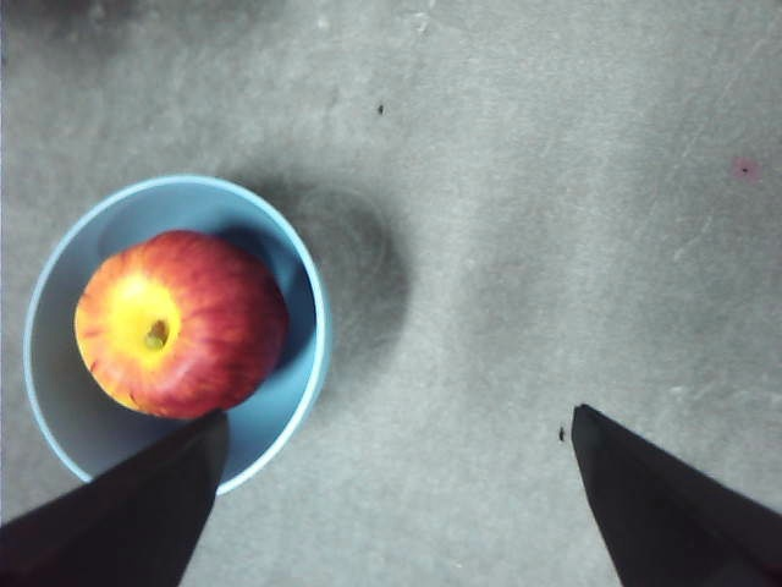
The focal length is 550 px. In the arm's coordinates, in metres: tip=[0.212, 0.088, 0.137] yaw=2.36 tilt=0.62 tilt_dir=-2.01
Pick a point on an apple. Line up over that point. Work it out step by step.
Apple: at (180, 321)
Going straight down, the gripper lands at: (464, 417)
Gap right in the picture ~ -0.090 m
Gap up in the picture ~ 0.032 m
Picture right, in the arm's axes = (cos(yaw), sin(yaw)) = (cos(2.36), sin(2.36)) = (-0.710, 0.704)
Picture up, in the arm's axes = (-sin(yaw), cos(yaw)) = (-0.704, -0.710)
Move = gap right * picture right + gap up * picture up = -0.090 * (-0.710, 0.704) + 0.032 * (-0.704, -0.710) = (0.041, -0.086) m
Target = tip + move = (0.212, 0.088) + (0.041, -0.086) = (0.253, 0.002) m
Length of the move = sqrt(0.041**2 + (-0.086)**2) = 0.095 m
Lined up to begin with (within 0.02 m)? 0.095 >= 0.02, so no
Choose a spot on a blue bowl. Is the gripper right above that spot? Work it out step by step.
Blue bowl: at (88, 428)
Going straight down, the gripper lands at: (464, 417)
Gap right in the picture ~ -0.137 m
Gap up in the picture ~ -0.005 m
Picture right, in the arm's axes = (cos(yaw), sin(yaw)) = (cos(2.36), sin(2.36)) = (-0.710, 0.704)
Picture up, in the arm's axes = (-sin(yaw), cos(yaw)) = (-0.704, -0.710)
Move = gap right * picture right + gap up * picture up = -0.137 * (-0.710, 0.704) + (-0.005) * (-0.704, -0.710) = (0.101, -0.093) m
Target = tip + move = (0.212, 0.088) + (0.101, -0.093) = (0.313, -0.005) m
Length of the move = sqrt(0.101**2 + (-0.093)**2) = 0.137 m
Lined up (within 0.02 m)? 0.137 >= 0.02, so no
